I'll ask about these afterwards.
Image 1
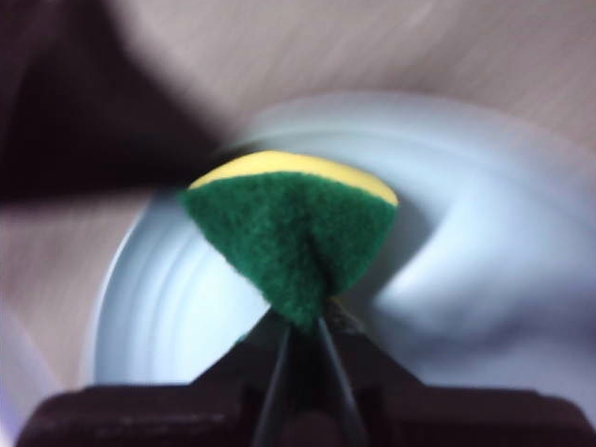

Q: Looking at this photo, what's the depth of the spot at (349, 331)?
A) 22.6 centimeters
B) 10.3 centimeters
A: B
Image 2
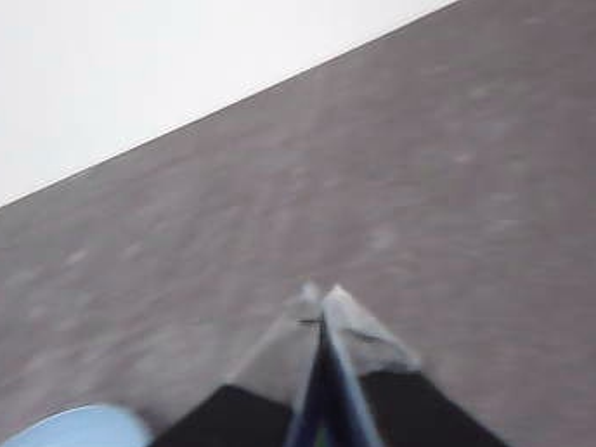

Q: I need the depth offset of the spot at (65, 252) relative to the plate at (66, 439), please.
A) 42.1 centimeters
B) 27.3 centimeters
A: B
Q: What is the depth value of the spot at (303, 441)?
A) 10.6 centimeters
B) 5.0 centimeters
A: A
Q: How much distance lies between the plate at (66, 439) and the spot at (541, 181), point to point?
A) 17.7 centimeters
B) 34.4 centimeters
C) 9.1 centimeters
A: B
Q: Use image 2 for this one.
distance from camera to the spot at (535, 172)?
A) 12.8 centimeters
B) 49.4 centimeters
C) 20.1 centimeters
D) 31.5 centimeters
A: B
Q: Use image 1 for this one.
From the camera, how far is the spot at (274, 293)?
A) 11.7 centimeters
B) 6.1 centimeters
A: A
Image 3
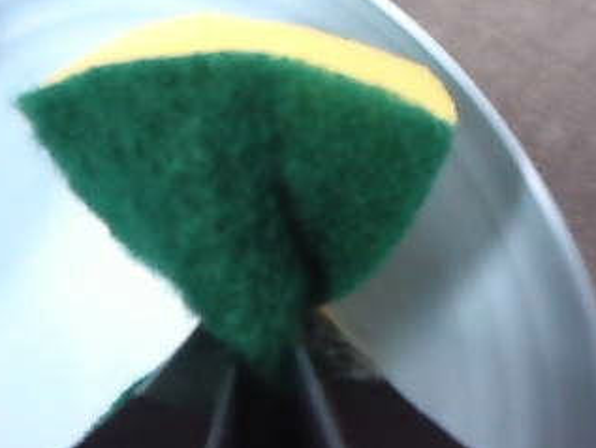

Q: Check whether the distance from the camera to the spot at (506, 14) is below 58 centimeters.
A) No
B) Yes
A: B
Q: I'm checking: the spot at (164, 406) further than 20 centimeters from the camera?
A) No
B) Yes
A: A
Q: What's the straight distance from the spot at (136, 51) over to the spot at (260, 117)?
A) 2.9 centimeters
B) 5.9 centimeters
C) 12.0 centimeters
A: B
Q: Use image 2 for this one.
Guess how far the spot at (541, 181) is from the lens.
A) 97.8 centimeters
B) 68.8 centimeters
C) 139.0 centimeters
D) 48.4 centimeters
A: D
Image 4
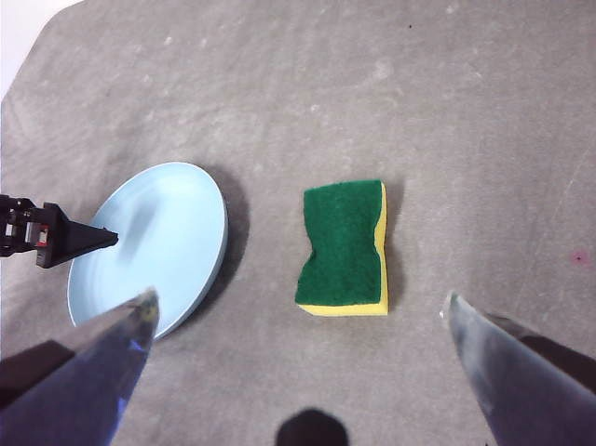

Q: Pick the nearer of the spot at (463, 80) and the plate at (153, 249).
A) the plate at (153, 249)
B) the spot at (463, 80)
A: B
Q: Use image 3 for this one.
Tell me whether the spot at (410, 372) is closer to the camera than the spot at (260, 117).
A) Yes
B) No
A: B
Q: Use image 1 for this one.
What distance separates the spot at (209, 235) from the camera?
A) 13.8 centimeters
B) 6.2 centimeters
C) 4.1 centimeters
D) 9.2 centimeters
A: A
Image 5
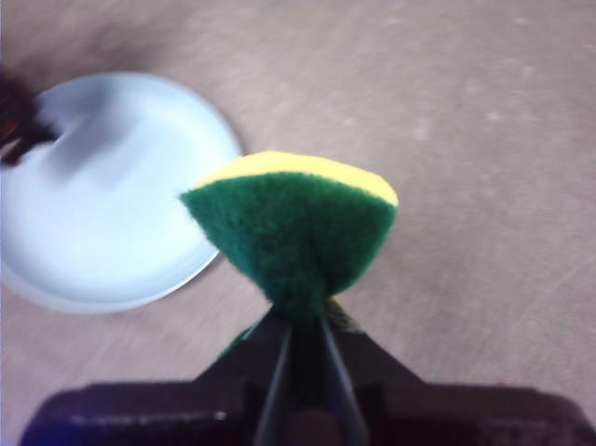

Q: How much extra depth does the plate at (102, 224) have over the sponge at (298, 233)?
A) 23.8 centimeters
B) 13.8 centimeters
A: A
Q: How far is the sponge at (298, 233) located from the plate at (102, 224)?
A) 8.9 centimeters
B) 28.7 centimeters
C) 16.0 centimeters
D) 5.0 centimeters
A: B
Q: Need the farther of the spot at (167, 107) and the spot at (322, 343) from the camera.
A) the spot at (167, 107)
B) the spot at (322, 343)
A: A
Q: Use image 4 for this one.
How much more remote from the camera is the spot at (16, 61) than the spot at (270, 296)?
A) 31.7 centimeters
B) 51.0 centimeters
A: B
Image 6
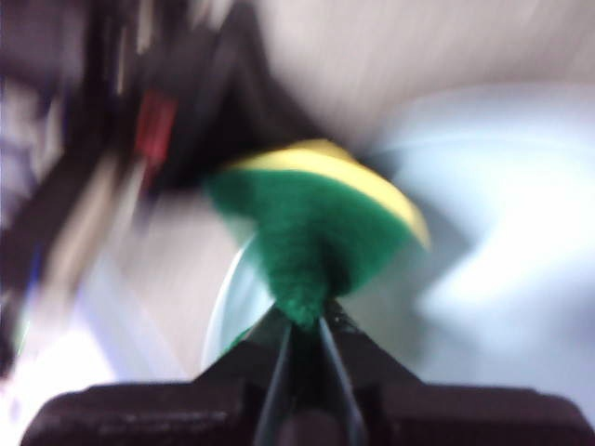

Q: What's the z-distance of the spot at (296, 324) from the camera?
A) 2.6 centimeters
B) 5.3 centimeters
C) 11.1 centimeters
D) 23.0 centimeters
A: C
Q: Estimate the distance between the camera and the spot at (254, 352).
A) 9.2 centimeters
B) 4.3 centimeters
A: A
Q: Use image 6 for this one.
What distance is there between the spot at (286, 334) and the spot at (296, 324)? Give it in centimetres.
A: 1.0 centimeters.
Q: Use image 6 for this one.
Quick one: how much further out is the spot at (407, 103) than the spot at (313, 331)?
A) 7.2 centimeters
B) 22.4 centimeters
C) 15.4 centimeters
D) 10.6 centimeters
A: B
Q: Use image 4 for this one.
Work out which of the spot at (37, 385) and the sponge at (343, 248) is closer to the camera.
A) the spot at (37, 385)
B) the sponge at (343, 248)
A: A
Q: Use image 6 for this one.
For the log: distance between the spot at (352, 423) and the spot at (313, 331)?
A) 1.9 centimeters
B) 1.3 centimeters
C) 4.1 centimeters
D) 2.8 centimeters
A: C
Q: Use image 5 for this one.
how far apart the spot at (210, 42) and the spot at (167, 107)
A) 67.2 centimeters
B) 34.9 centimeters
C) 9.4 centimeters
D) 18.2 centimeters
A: C
